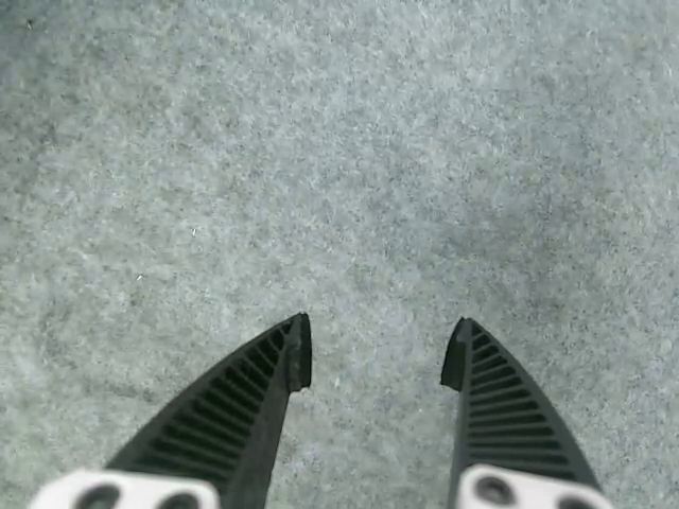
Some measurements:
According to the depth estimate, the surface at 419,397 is 27.1 centimeters from the camera.
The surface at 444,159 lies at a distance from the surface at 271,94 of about 9.8 centimeters.
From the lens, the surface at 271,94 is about 24.7 centimeters away.
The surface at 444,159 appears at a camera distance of 26.3 centimeters.
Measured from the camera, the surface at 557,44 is 26.8 centimeters away.
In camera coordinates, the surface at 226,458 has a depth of 8.4 centimeters.
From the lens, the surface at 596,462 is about 29.1 centimeters away.
